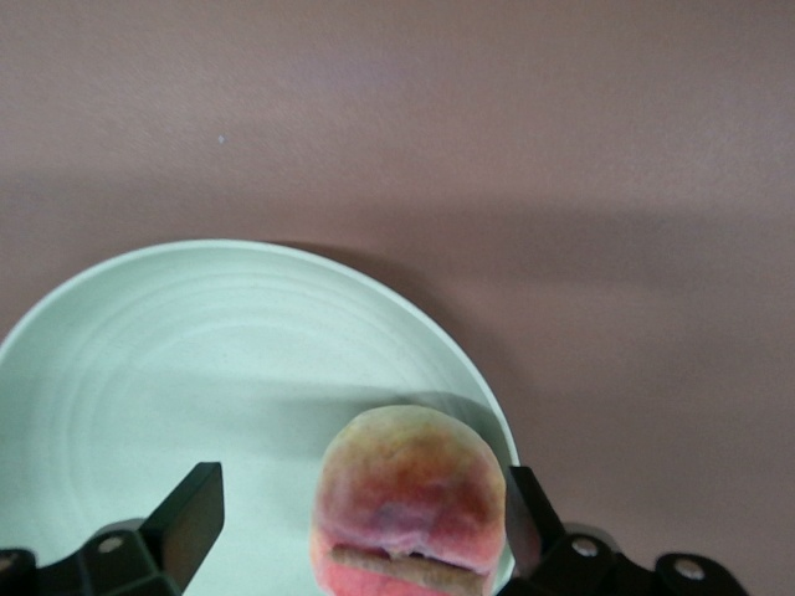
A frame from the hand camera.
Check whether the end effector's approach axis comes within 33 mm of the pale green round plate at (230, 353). nope
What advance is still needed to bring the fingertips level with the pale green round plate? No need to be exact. about 45 mm
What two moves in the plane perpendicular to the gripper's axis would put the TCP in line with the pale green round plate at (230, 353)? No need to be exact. 61 mm to the left and 32 mm up
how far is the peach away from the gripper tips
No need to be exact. about 21 mm
